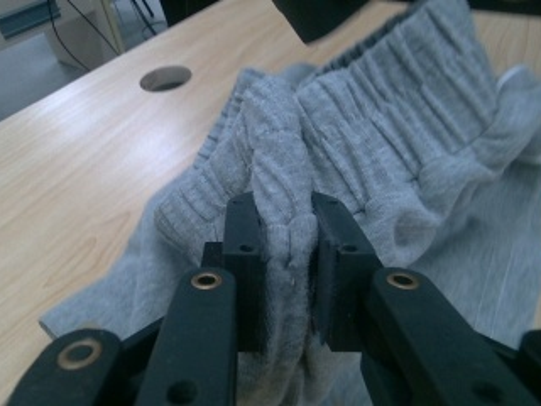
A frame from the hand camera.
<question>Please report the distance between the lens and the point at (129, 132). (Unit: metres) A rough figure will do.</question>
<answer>0.28 m.</answer>
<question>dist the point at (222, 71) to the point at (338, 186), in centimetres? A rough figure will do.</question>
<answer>26 cm.</answer>
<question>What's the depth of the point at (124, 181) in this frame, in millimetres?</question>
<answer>241 mm.</answer>
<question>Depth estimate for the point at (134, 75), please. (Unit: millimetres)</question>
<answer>347 mm.</answer>
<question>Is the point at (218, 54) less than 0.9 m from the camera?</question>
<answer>Yes.</answer>
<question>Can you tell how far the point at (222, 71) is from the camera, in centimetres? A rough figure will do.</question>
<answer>34 cm.</answer>
